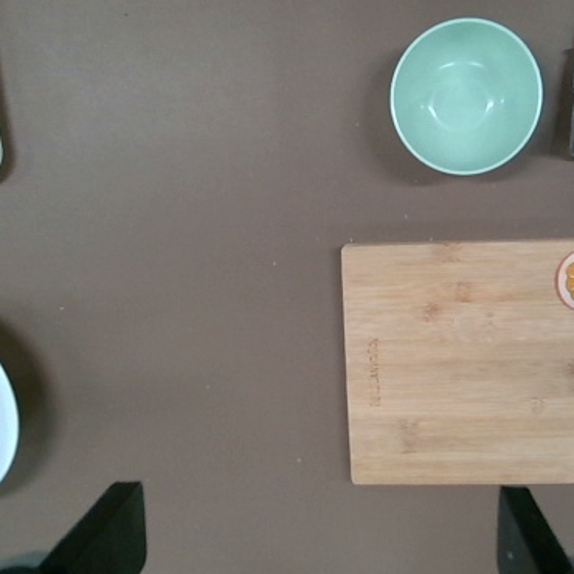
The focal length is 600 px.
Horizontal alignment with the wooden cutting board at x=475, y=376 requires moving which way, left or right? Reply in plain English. Measured against the claw, the wooden cutting board at x=475, y=376 lies right.
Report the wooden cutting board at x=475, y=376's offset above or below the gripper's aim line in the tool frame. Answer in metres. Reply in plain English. In the gripper's own frame, the vertical correction needed to align with the wooden cutting board at x=475, y=376 is 0.076 metres down.
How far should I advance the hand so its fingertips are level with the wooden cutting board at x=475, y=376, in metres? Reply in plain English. Counting only the direction the gripper points, the wooden cutting board at x=475, y=376 is ahead of the jaw tips by 0.395 metres.
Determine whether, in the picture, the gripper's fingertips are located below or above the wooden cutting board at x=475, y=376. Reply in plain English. In the picture, the gripper's fingertips are below the wooden cutting board at x=475, y=376.
